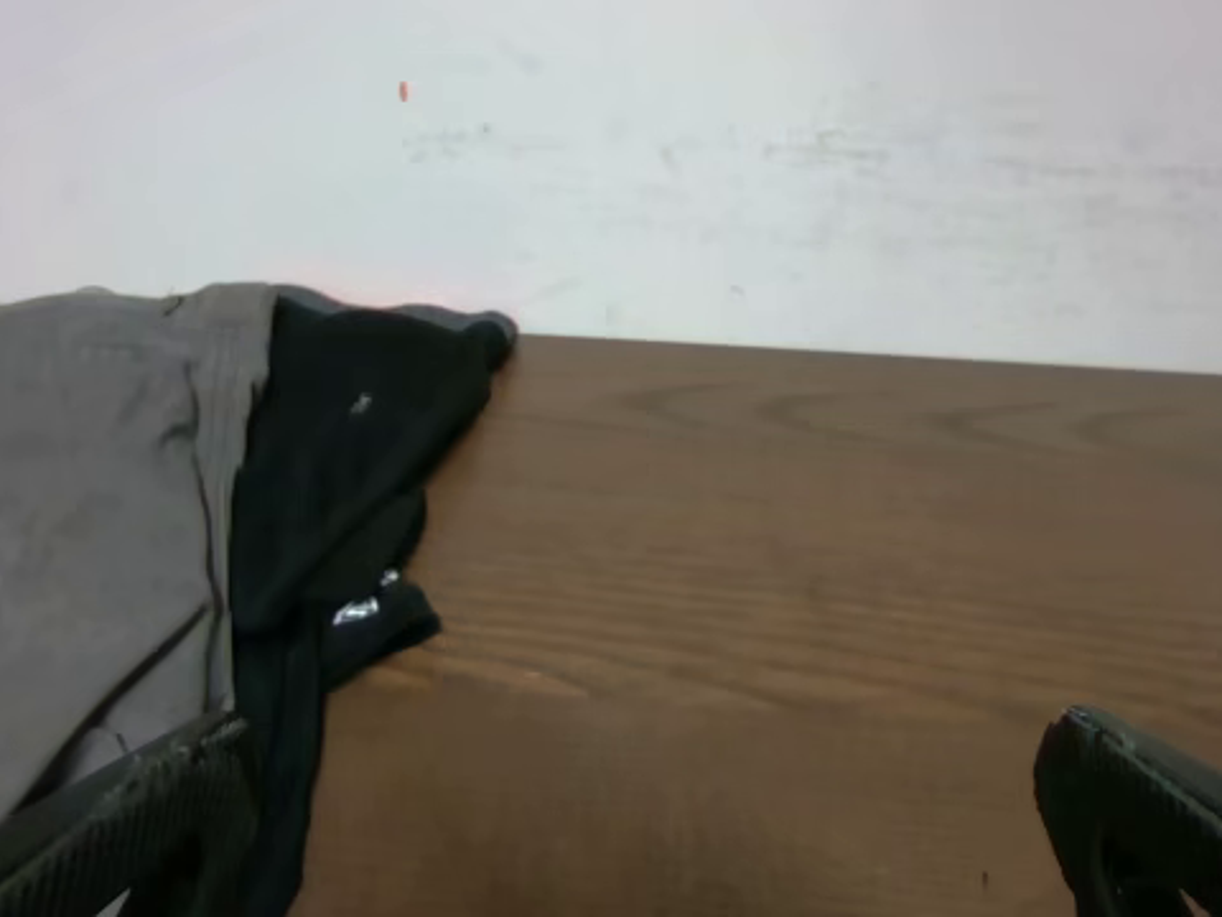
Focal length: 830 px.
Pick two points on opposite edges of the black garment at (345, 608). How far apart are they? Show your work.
Physical size: about 7.9 cm
Opposite edges: (233, 583), (434, 629)
Size in the image = sqrt((434 - 233)^2 + (629 - 583)^2) = 206 px
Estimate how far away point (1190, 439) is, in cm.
52.5
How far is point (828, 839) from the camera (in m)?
0.272
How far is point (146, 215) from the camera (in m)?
0.582
